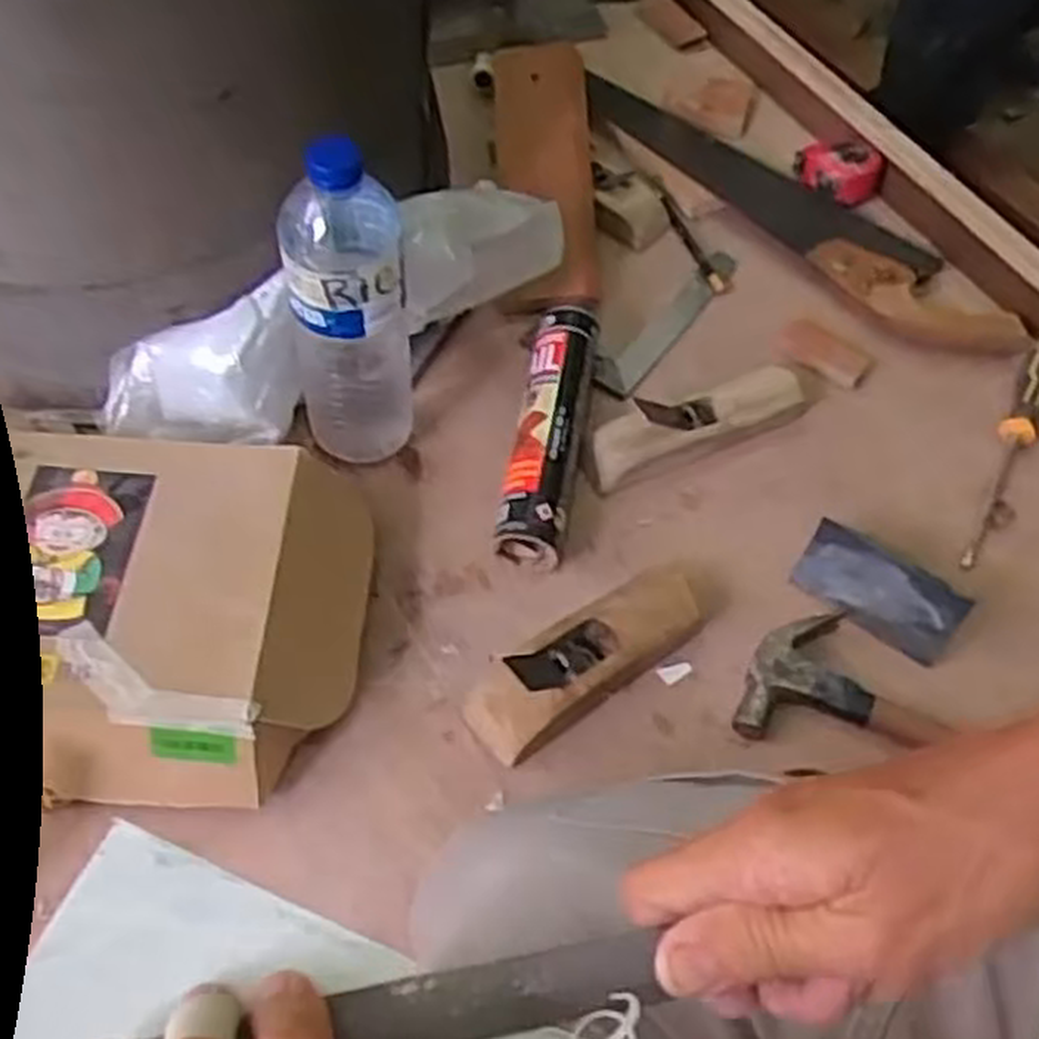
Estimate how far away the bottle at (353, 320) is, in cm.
73.4
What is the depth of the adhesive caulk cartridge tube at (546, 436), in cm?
83.1
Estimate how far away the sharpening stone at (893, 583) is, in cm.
76.9
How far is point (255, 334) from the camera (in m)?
0.746
